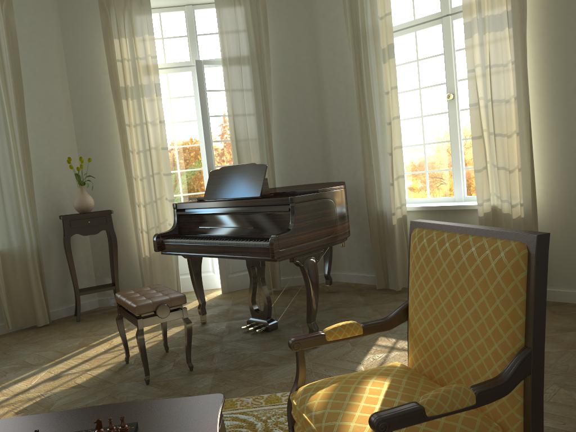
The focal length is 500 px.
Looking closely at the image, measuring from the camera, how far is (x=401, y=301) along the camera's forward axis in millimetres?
4756

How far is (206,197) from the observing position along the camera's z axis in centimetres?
433

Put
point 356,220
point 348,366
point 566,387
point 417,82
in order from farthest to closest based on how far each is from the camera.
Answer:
point 356,220 > point 417,82 > point 348,366 > point 566,387

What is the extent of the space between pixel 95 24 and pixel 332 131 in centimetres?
289

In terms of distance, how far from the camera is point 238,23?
214 inches

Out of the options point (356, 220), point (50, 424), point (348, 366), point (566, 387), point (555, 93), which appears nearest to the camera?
point (50, 424)

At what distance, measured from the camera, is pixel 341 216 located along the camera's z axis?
3.97 m

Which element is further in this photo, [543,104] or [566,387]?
[543,104]

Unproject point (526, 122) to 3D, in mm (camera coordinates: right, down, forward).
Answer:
(1983, -780, 4153)

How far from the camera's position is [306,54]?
567 centimetres

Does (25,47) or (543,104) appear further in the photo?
(25,47)

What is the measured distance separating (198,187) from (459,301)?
15.6 ft

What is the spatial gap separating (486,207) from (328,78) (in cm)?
229

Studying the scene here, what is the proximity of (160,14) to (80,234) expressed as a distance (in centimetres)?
273

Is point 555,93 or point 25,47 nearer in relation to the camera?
point 555,93

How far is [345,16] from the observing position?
5135mm

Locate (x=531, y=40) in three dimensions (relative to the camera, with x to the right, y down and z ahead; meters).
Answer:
(2.03, -1.46, 4.16)

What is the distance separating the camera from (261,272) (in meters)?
4.27

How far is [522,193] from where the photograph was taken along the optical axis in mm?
4181

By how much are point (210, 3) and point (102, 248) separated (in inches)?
123

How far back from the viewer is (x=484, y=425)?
145cm

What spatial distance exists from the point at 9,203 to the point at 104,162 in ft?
3.59

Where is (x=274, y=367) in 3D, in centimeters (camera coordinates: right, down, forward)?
(-9, 105, 346)
